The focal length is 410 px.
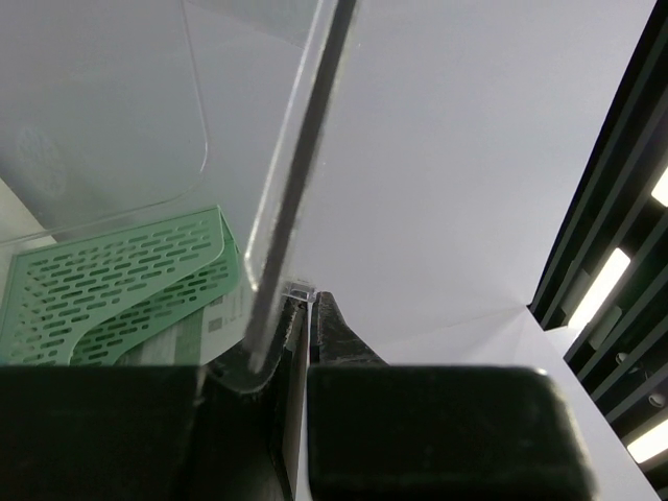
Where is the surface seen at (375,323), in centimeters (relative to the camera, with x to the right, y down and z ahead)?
(12.3, 17.2, 103.1)

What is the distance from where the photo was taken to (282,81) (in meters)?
0.534

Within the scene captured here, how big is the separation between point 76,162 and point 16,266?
157 millimetres

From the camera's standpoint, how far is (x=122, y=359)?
53.6 cm

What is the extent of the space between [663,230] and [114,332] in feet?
7.602

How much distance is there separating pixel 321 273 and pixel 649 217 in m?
1.994

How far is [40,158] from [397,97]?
0.500 m

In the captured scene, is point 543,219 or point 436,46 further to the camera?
point 543,219

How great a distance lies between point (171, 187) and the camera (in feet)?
2.023

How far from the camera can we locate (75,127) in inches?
20.58

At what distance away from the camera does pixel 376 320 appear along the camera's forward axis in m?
1.023

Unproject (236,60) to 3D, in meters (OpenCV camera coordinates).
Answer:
(-0.111, -0.240, 0.502)

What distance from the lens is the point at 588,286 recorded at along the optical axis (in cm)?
262.8

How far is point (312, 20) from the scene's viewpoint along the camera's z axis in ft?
1.610

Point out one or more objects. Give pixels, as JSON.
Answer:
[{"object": "clear lid", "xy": [303, 157]}]

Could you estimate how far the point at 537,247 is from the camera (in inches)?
37.30

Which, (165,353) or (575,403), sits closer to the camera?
(165,353)

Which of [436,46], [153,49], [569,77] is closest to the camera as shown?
[153,49]
